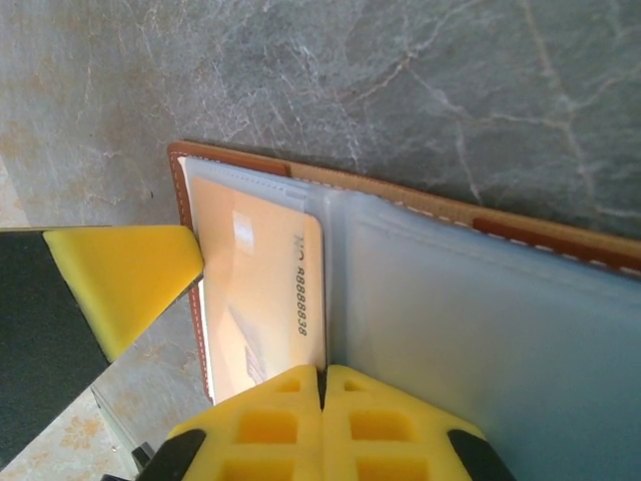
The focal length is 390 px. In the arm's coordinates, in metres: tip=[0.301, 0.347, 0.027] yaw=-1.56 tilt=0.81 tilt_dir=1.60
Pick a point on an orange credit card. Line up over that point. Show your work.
Orange credit card: at (260, 291)
Where the gripper would land: (349, 367)
Error right in the image ~ -0.024 m
Error up in the image ~ 0.015 m
Image right, in the arm's axes = (cos(yaw), sin(yaw)) = (cos(-1.56), sin(-1.56)) = (0.011, -1.000)
Image up, in the arm's axes = (-sin(yaw), cos(yaw)) = (1.000, 0.011)
Move = error right * image right + error up * image up = -0.024 * (0.011, -1.000) + 0.015 * (1.000, 0.011) = (0.015, 0.024) m
Goal = tip + move = (0.301, 0.347) + (0.015, 0.024) = (0.316, 0.371) m
Distance to move = sqrt(0.015**2 + 0.024**2) = 0.028 m
Lined up already (within 0.02 m)? 0.028 >= 0.02, so no
